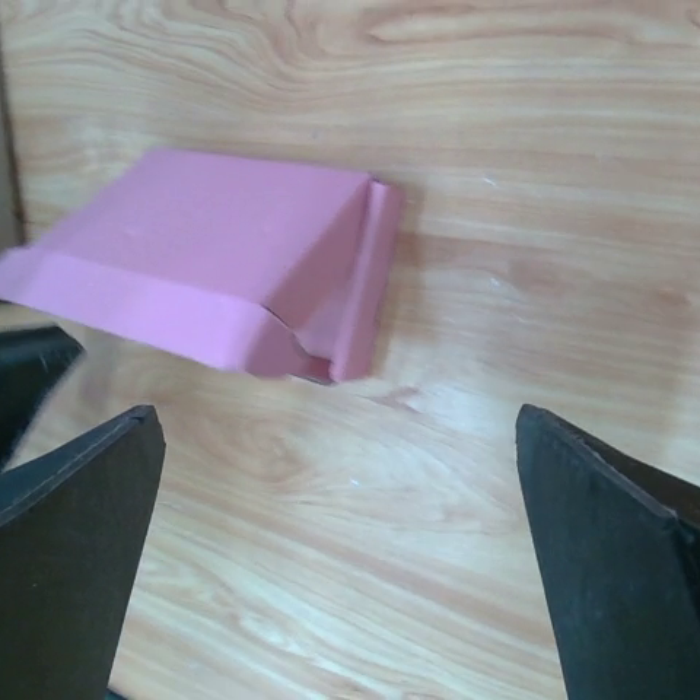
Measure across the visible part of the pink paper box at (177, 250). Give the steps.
Actual size ≈ 13.9 cm
Opposite edges: (53, 229), (383, 286)
Size in the image = sqrt((383 - 53)^2 + (286 - 229)^2) = 335 px
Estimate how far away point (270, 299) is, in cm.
20.6
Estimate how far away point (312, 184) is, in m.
0.254
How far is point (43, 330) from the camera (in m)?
0.298
